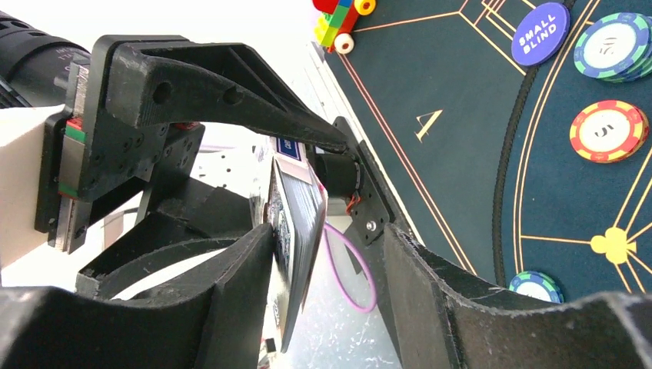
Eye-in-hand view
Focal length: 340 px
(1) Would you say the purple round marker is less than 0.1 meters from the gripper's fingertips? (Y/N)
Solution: N
